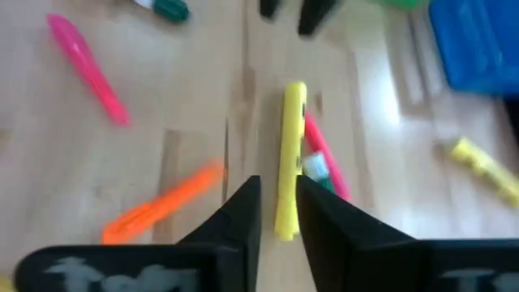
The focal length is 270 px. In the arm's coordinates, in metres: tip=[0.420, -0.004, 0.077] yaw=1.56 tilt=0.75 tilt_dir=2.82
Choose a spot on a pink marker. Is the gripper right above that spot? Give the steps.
Pink marker: at (69, 37)
Spot straight below the gripper: (238, 209)
Offset right in the picture ≈ -0.122 m
Offset up in the picture ≈ 0.104 m
Picture right, in the arm's axes = (cos(yaw), sin(yaw)) = (cos(1.56), sin(1.56)) = (0.011, 1.000)
Picture up, in the arm's axes = (-sin(yaw), cos(yaw)) = (-1.000, 0.011)
Move = offset right × picture right + offset up × picture up = -0.122 × (0.011, 1.000) + 0.104 × (-1.000, 0.011) = (-0.105, -0.121) m
Goal = tip + move = (0.420, -0.004) + (-0.105, -0.121) = (0.315, -0.125) m
Distance to move = √((-0.105)² + (-0.121)²) = 0.160 m
Lined up (within 0.02 m)? 0.160 ≥ 0.02, so no
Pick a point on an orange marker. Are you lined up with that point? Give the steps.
Orange marker: at (128, 226)
Spot straight below the gripper: (238, 209)
Offset right in the picture ≈ -0.069 m
Offset up in the picture ≈ -0.013 m
Picture right, in the arm's axes = (cos(yaw), sin(yaw)) = (cos(1.56), sin(1.56)) = (0.011, 1.000)
Picture up, in the arm's axes = (-sin(yaw), cos(yaw)) = (-1.000, 0.011)
Move = offset right × picture right + offset up × picture up = -0.069 × (0.011, 1.000) + (-0.013) × (-1.000, 0.011) = (0.012, -0.069) m
Goal = tip + move = (0.420, -0.004) + (0.012, -0.069) = (0.432, -0.073) m
Distance to move = √(0.012² + (-0.069)²) = 0.070 m
Lined up (within 0.02 m)? 0.070 ≥ 0.02, so no
